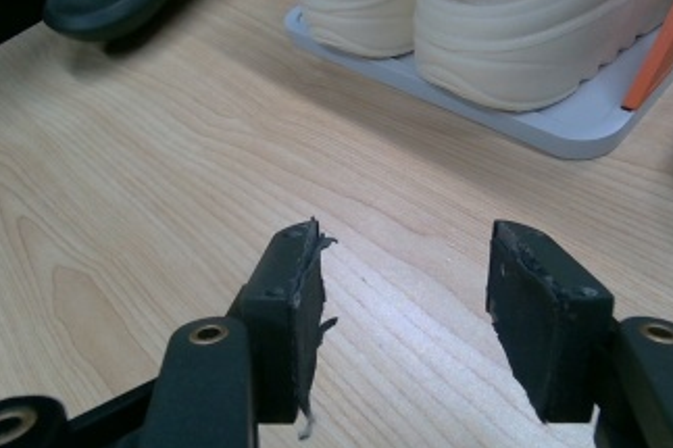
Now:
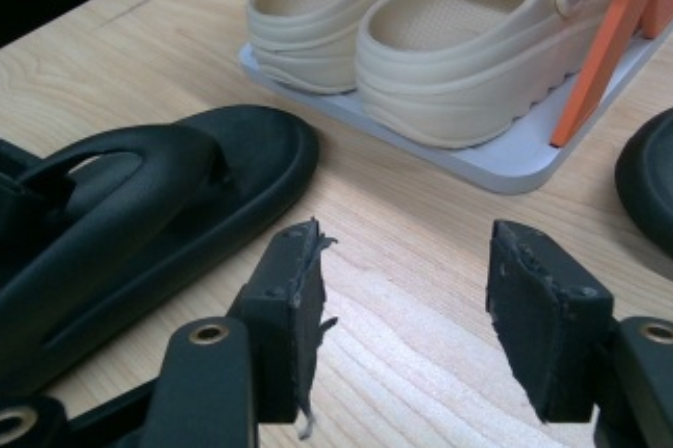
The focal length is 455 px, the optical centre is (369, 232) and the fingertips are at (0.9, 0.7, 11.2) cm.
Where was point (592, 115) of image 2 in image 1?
[667, 78]
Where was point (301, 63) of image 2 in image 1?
[354, 24]
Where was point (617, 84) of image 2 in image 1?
out of view
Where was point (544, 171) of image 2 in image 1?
[615, 136]
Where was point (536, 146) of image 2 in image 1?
[606, 110]
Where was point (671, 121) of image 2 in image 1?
out of view
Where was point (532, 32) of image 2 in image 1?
out of view
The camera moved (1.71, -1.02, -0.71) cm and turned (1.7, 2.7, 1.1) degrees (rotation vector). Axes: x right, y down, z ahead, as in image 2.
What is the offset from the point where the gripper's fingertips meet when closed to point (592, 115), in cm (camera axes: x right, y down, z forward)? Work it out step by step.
Match in image 1: (667, 78)
Lens distortion: small
With the camera's turn undone = (667, 78) rotated by (-1.7, -2.7, -1.1) degrees = (632, 92)
Parallax in x = 632 - 592 = 40 px
Pixels from centre = 632 - 369 = 263 px
Depth = (focal length · move right - pixels from centre · move ahead) / parallax = (455 · 1.71 - 263 · (-0.71)) / 40 = (778.05 - (-186.73)) / 40 = 964.78 / 40 = 24.1 cm
Right of the camera = (x - centre x) · depth / focal length = (592 - 369) · 24.1 / 455 = 11.8 cm
Down from the camera = (y - centre y) · depth / focal length = (115 - 232) · 24.1 / 455 = -6.2 cm
From the fingertips = (right, down, depth) - fingertips = (11.8, -6.2, 24.1) - (0.9, 0.7, 11.2) = (10.9, -6.9, 12.9) cm
Is that point where the fingertips would close? no
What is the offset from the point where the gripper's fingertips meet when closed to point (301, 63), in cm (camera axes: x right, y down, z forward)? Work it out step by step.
Match in image 1: (354, 24)
Lens distortion: small
With the camera's turn undone = (354, 24) rotated by (-1.7, -2.7, -1.1) degrees = (329, 40)
Parallax in x = 329 - 301 = 28 px
Pixels from centre = 329 - 369 = -40 px
Depth = (focal length · move right - pixels from centre · move ahead) / parallax = (455 · 1.71 - (-40) · (-0.71)) / 28 = (778.05 - 28.4) / 28 = 749.65 / 28 = 26.8 cm
Right of the camera = (x - centre x) · depth / focal length = (301 - 369) · 26.8 / 455 = -4.0 cm
Down from the camera = (y - centre y) · depth / focal length = (63 - 232) · 26.8 / 455 = -10.0 cm
From the fingertips = (right, down, depth) - fingertips = (-4.0, -10.0, 26.8) - (0.9, 0.7, 11.2) = (-4.9, -10.7, 15.6) cm
Is that point where the fingertips would close? no
